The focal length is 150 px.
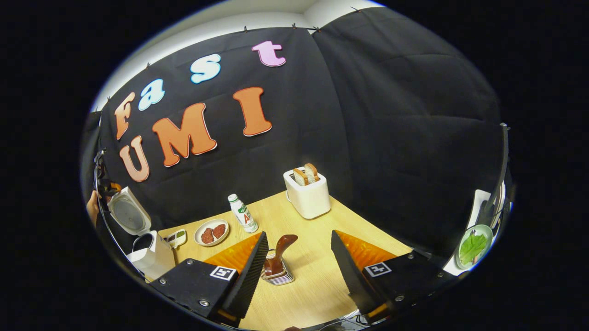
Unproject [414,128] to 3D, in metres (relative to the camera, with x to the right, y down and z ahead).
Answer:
(0.548, -0.210, 0.495)

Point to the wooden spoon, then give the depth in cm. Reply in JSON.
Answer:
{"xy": [280, 252], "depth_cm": 24.4}

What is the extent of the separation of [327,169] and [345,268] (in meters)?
0.93

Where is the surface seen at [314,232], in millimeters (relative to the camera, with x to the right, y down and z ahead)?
(67, 248, 462)

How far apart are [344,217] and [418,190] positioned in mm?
460

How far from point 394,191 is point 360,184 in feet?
0.87

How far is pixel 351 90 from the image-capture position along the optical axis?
724 millimetres

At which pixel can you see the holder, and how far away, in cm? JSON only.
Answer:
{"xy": [279, 277], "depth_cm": 25.1}

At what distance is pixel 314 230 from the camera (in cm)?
47.4

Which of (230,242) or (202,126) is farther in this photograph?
(202,126)

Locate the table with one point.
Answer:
(318, 284)

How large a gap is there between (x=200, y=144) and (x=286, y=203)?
0.58 metres

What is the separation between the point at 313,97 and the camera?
0.82 metres

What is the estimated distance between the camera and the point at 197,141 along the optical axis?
0.66m

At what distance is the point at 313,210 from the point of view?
0.51 m

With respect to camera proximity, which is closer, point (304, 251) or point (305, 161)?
point (304, 251)

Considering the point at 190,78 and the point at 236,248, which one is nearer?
the point at 236,248

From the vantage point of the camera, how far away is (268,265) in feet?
0.86

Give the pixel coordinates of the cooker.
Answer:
(147,255)

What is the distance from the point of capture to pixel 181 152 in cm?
63.5

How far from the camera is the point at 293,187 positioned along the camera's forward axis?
521 millimetres
